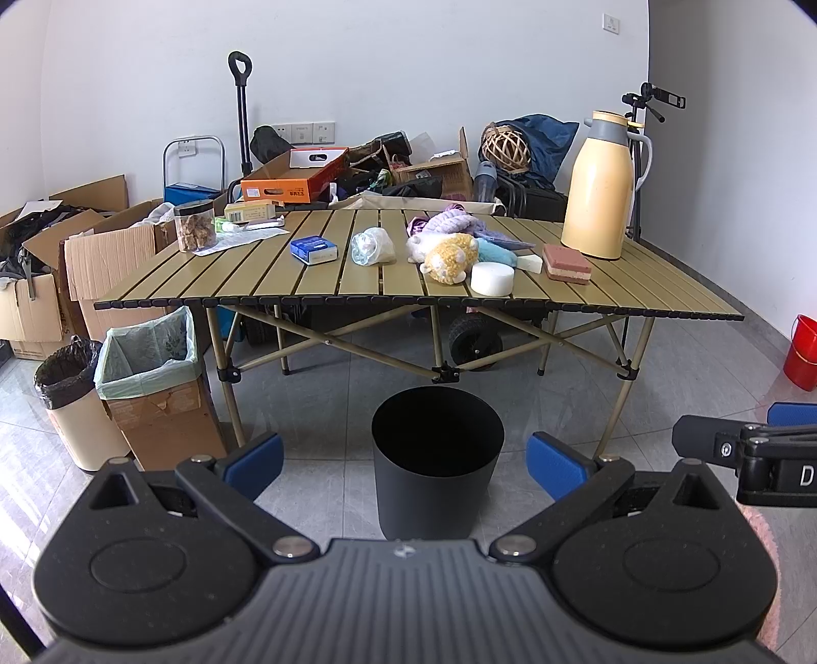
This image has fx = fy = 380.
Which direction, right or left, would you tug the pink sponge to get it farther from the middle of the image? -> Right.
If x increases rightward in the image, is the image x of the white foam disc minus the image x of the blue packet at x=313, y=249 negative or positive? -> Positive.
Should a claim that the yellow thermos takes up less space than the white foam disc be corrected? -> Yes.
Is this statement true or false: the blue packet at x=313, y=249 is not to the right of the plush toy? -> True.
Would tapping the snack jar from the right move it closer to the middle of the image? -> No.
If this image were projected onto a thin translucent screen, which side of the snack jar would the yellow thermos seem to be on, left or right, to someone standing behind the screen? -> Left.
